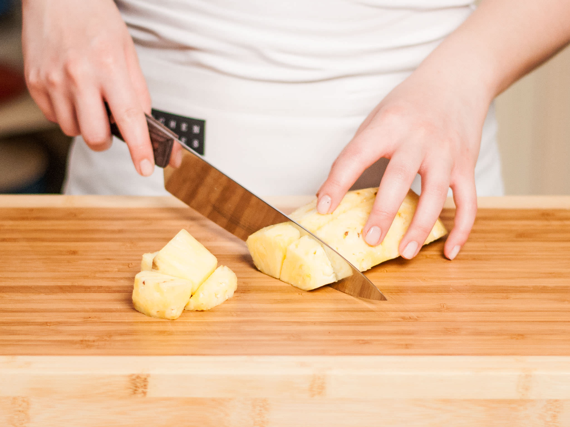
**Question:** Width of the chef's knife at (235, 203) greater than 7 cm?
1: No 2: Yes
**Answer:** 1

**Question:** Looking at the yellow pineapple at (338, 237), how wide is it?
1: 1.8 cm 2: 6.1 cm 3: 3.4 cm 4: 1.0 cm
**Answer:** 2

**Question:** Along its longest axis, how long is the yellow pineapple at (338, 237)?
1: 6.9 cm 2: 14.4 cm 3: 3.3 cm
**Answer:** 2

